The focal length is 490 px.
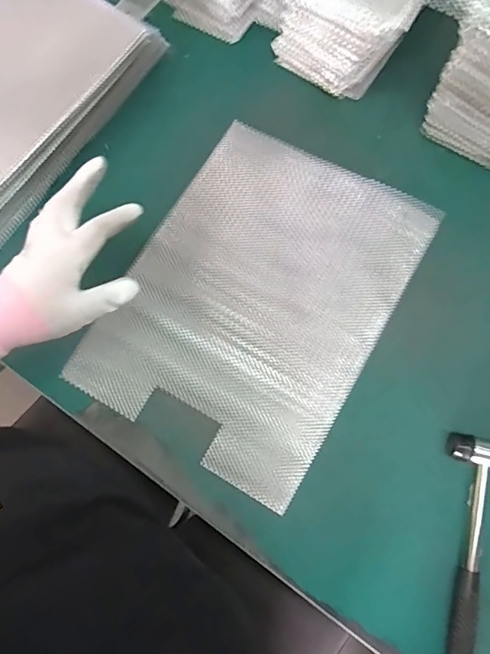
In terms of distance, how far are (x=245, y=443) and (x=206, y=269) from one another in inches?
7.04

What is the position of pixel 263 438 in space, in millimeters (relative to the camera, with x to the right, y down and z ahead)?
(17, 105, 457)

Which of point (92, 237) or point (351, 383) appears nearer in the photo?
point (92, 237)

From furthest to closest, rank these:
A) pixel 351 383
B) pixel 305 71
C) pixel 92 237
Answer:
pixel 305 71
pixel 351 383
pixel 92 237

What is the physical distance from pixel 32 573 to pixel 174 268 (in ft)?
1.024

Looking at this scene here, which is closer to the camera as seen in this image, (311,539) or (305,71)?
(311,539)

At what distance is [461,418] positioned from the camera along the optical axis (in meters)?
0.457

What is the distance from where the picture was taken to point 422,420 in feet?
1.491

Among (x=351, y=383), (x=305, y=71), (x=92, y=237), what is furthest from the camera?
(x=305, y=71)

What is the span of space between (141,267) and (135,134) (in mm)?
203

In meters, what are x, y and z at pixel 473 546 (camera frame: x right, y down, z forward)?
(0.197, 0.189, 0.421)

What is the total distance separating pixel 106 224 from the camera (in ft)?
1.357

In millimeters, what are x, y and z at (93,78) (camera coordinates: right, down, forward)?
(-151, -247, 480)

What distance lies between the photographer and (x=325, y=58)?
0.500 meters

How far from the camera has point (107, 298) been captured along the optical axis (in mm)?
418

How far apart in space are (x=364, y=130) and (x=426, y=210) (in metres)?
0.127

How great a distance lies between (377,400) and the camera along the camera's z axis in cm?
45.9

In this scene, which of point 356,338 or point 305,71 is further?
point 305,71

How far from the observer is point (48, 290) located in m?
0.411

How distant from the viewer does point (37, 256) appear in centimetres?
41.3

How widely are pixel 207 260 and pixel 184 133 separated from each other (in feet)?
0.634

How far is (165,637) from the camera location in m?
0.303

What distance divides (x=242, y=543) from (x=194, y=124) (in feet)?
1.535
